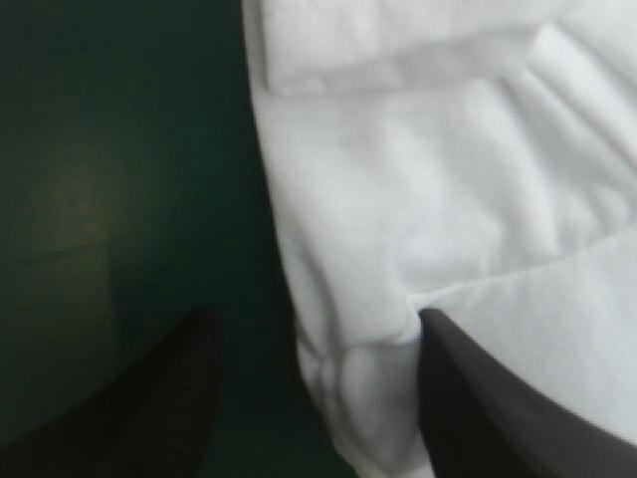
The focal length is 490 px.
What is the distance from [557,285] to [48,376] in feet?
0.407

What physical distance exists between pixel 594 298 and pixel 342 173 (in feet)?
0.234

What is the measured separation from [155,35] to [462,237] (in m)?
0.079

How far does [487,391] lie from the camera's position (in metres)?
0.081

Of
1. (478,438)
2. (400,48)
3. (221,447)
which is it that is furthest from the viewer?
(221,447)

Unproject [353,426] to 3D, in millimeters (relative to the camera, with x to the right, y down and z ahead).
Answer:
(9, 47, 109)

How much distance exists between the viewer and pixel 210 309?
0.392 feet

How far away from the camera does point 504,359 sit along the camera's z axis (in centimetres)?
12.0

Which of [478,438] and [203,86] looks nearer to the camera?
[478,438]

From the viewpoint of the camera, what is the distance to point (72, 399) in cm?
12.3

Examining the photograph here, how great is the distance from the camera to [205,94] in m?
0.108

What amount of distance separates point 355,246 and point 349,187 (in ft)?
0.040

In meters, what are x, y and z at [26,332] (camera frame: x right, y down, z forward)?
(-0.068, 0.028, 0.118)

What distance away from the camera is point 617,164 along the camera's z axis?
11.3 centimetres

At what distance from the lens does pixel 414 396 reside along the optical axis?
0.114 meters

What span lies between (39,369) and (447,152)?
10.9 cm

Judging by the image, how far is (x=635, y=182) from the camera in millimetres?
114

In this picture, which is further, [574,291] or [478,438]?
[574,291]

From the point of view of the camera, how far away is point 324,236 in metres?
0.100

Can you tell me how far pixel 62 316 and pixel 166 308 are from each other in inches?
0.96

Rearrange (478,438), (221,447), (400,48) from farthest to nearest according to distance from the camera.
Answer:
(221,447) → (400,48) → (478,438)

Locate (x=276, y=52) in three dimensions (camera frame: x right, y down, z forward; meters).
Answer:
(-0.007, -0.031, 0.095)

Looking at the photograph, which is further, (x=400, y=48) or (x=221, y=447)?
(x=221, y=447)
